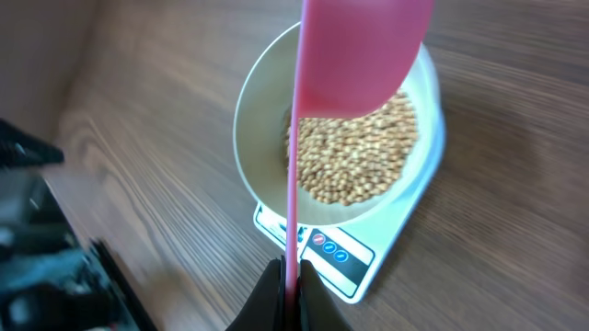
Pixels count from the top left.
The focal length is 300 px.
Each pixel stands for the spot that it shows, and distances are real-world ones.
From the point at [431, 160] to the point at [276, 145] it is 141 mm.
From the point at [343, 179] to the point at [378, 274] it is 104 mm.
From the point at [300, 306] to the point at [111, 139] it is 662 mm.
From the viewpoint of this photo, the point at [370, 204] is 242 mm away.
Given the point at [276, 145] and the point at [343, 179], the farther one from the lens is the point at [276, 145].
